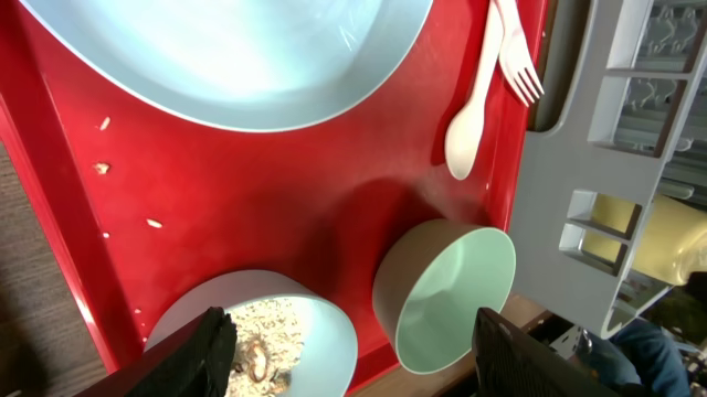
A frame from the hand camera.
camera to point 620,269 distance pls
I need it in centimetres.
The estimated depth of point 620,269 from the camera is 26.6 cm.

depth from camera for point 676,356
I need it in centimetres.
Looking through the camera, point 676,356 is about 132.7 cm away.

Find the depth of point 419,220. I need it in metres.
Along the camera's viewing axis, point 419,220 is 0.269 m out.

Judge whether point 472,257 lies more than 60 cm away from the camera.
no

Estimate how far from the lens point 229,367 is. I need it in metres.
Point 229,367 lies at roughly 0.094 m from the camera.

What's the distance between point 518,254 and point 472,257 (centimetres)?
From point 518,254 to point 472,257 it is 7.6 cm.

